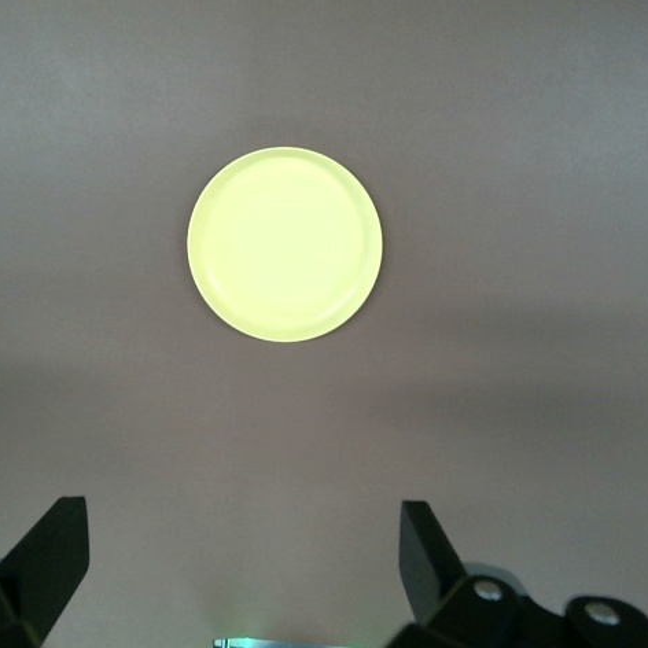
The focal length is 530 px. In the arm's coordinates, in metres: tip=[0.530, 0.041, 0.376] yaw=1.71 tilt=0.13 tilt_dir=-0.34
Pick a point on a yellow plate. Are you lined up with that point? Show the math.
Yellow plate: pixel (286, 232)
Going straight down, the gripper lands at: (292, 294)
Error right in the picture ≈ -0.005 m
Error up in the picture ≈ 0.062 m
Picture right, in the arm's axes = (cos(yaw), sin(yaw)) = (cos(1.71), sin(1.71)) = (-0.139, 0.990)
Picture up, in the arm's axes = (-sin(yaw), cos(yaw)) = (-0.990, -0.139)
Move = error right · picture right + error up · picture up = -0.005 · (-0.139, 0.990) + 0.062 · (-0.990, -0.139) = (-0.061, -0.014) m
Target = tip + move = (0.530, 0.041) + (-0.061, -0.014) = (0.469, 0.027) m
Distance to move = √((-0.061)² + (-0.014)²) = 0.063 m
Lined up (within 0.02 m)? 0.063 ≥ 0.02, so no
